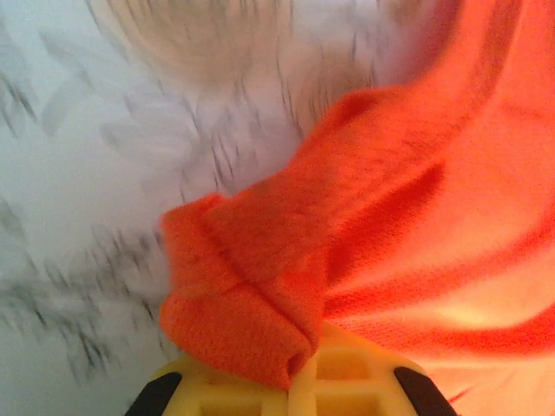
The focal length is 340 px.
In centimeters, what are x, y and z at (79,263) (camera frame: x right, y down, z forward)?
(-4.0, 1.1, 6.7)

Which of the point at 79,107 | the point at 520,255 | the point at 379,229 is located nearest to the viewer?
the point at 79,107

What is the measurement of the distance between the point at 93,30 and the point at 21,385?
2.73 inches

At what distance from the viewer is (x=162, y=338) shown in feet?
0.257

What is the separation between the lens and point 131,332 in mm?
75

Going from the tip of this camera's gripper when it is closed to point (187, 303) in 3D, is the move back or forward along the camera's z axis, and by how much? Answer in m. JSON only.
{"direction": "back", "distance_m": 0.026}

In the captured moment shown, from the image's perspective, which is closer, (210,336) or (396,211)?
(210,336)

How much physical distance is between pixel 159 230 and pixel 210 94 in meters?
0.032

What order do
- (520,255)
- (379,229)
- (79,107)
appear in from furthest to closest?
(520,255), (379,229), (79,107)

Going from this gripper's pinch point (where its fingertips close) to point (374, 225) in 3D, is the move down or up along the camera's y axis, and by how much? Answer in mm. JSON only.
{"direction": "up", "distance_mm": 30}

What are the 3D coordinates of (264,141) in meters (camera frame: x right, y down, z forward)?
(-0.004, -0.016, 0.082)

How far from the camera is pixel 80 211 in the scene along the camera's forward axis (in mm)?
65

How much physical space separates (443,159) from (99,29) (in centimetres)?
8.7

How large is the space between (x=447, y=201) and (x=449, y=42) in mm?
45

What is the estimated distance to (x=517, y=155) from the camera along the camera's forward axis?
0.106 meters

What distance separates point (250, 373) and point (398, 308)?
0.050 m

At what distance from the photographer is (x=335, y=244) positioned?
0.081m

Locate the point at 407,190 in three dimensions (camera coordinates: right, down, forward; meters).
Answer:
(0.033, -0.005, 0.089)

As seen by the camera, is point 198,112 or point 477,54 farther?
point 477,54

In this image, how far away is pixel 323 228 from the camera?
0.078 metres

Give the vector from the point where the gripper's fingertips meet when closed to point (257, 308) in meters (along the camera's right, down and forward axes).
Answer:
(-0.006, -0.014, -0.026)

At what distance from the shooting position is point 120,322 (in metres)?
0.073

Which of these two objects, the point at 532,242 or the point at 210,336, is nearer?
the point at 210,336

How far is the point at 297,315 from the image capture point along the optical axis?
2.76 inches

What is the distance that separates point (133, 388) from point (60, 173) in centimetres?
5.1

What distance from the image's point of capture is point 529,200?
10.9 centimetres

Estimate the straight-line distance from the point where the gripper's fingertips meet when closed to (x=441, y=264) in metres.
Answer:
0.049
